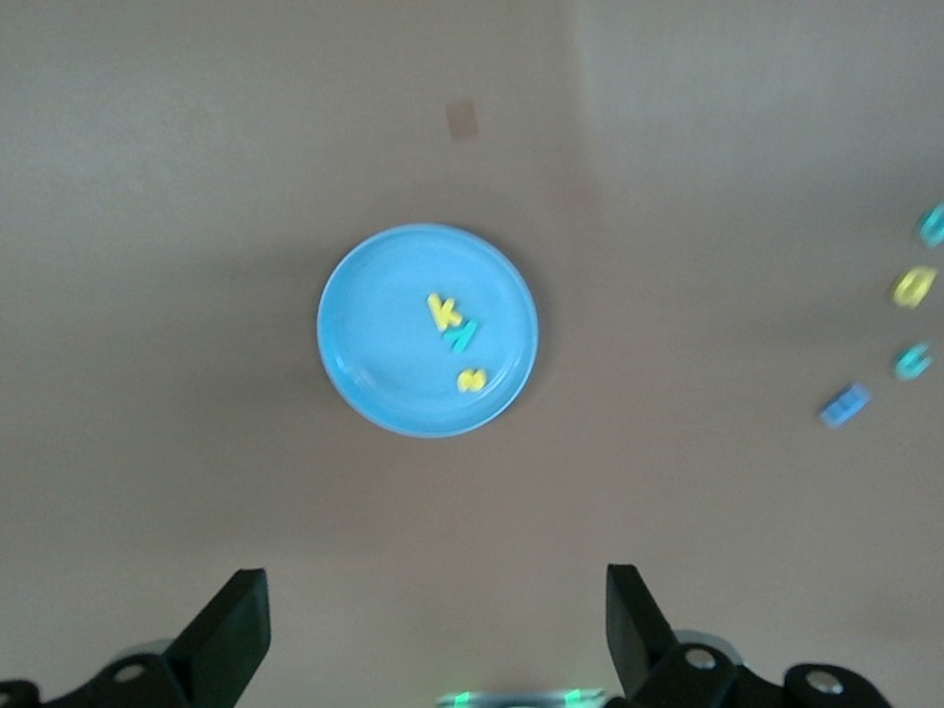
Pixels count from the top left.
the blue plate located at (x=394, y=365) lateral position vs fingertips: left by 6.8cm
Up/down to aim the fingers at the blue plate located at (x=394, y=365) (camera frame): up
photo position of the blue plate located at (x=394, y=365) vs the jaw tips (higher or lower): higher
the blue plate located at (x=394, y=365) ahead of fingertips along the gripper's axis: 38.4cm
